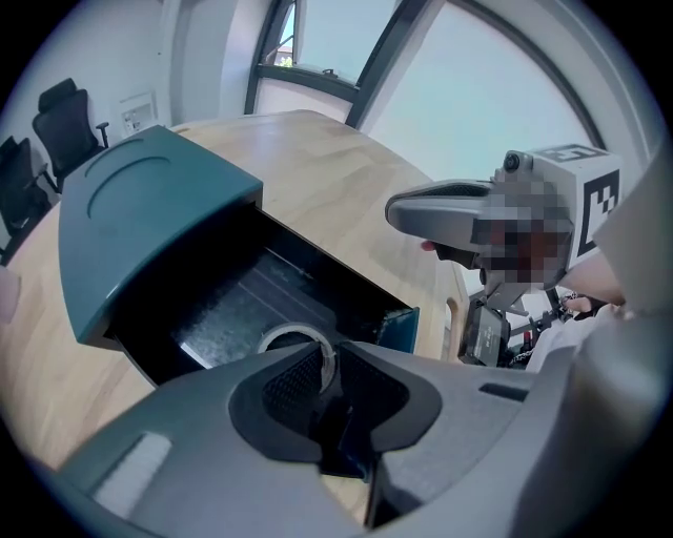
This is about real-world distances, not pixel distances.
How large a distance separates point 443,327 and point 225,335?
26.6 cm

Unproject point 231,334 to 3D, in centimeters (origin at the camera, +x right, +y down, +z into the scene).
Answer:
(-8.5, 5.5, 11.0)

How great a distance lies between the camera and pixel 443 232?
106 millimetres

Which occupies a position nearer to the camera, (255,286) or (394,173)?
(255,286)

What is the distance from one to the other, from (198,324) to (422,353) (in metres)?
0.24

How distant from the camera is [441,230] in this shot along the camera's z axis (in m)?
0.11

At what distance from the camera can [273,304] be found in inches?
5.28

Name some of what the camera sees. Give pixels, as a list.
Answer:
- small pale ring (282, 339)

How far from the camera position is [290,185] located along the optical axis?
0.751 ft

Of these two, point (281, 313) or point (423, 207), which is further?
point (281, 313)

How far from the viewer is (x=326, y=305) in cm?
15.0

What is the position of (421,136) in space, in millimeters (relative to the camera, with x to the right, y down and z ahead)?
(524, -812, 745)

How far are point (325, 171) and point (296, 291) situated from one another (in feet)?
0.84

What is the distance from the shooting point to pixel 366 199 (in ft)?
0.93

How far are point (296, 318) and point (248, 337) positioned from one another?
4.4 cm

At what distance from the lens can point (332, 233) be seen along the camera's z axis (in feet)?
0.68

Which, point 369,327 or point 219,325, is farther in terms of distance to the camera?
point 369,327

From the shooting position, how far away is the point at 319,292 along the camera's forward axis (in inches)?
6.04
